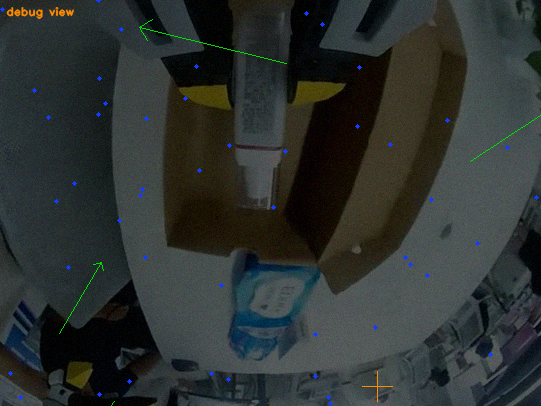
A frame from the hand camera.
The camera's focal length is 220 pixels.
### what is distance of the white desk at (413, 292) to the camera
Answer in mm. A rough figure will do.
441 millimeters

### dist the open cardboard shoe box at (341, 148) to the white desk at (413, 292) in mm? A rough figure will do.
485 millimeters

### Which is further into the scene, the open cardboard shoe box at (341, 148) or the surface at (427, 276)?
the surface at (427, 276)

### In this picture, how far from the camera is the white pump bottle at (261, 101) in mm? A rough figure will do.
103 millimeters

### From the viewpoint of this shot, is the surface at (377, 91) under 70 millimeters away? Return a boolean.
false

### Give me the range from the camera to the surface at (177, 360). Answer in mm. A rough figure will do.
535 millimeters

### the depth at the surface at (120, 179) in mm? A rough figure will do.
242 millimeters

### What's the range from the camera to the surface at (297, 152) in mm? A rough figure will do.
247 millimeters

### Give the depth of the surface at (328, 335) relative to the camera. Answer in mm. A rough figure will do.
485 millimeters

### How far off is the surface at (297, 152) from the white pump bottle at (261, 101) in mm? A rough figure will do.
149 millimeters

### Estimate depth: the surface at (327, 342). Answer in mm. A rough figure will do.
511 millimeters

